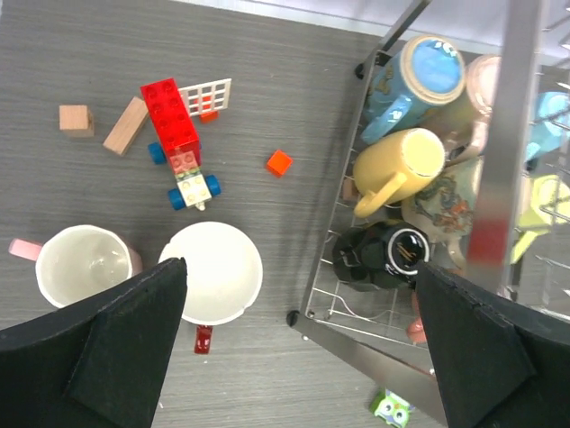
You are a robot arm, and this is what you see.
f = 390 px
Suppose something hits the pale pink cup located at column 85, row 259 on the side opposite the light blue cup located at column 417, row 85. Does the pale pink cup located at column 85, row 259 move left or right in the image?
right
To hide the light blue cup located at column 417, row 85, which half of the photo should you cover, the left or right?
right
